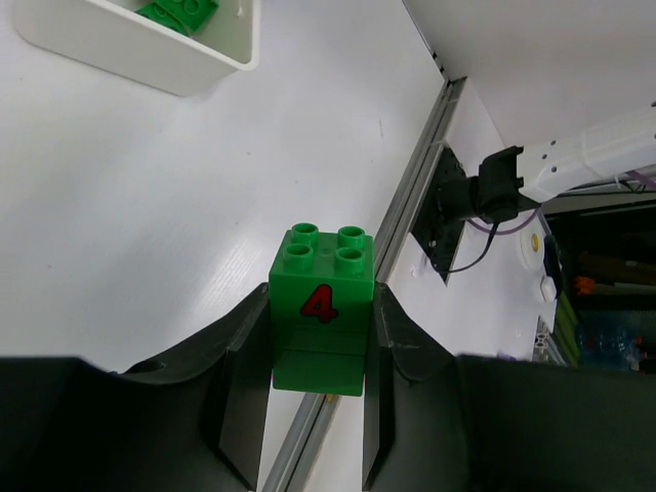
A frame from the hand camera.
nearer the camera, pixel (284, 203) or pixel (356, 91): pixel (284, 203)
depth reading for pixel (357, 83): 52.8 centimeters
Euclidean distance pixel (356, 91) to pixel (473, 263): 32.7 centimeters
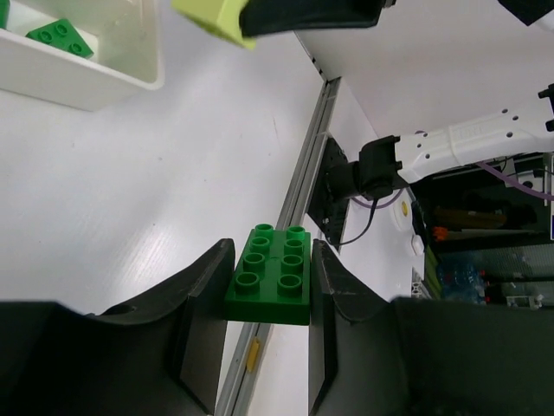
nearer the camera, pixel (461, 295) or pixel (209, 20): pixel (209, 20)
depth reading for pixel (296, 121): 60.1 centimeters
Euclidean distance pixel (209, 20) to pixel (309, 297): 13.0 centimeters
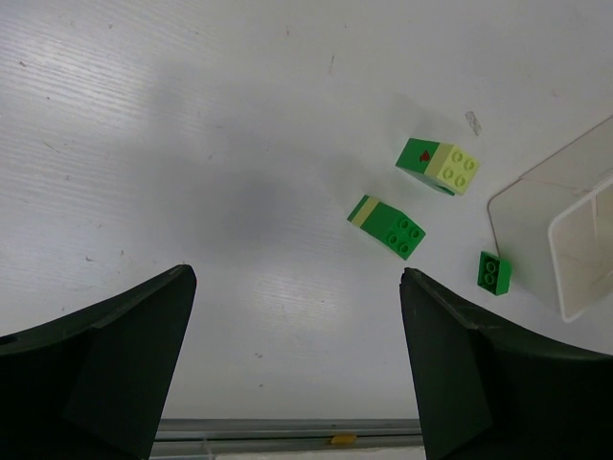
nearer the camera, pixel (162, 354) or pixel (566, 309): pixel (162, 354)
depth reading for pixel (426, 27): 34.9 centimeters
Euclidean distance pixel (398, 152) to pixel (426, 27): 11.7 centimeters
